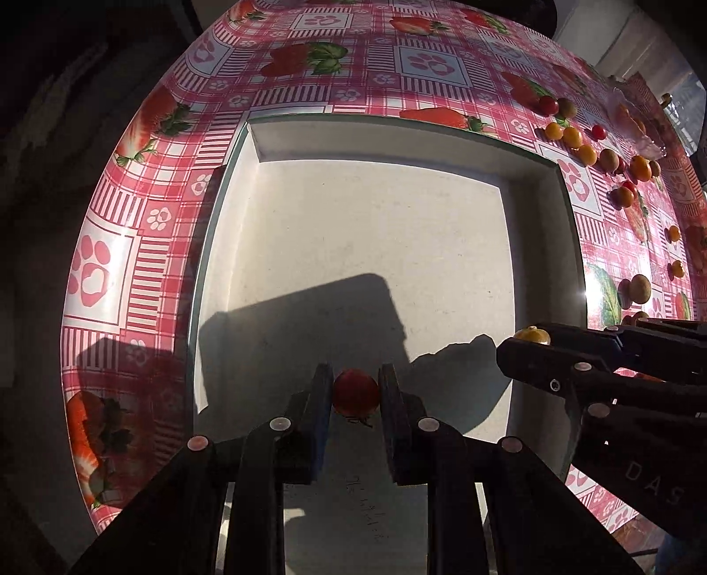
farther item, the small red tomato at (356, 392) vs the shallow white tray at (376, 137): the shallow white tray
farther item, point (555, 359) vs point (279, 188): point (279, 188)
farther item, point (321, 83) vs point (338, 350): point (321, 83)
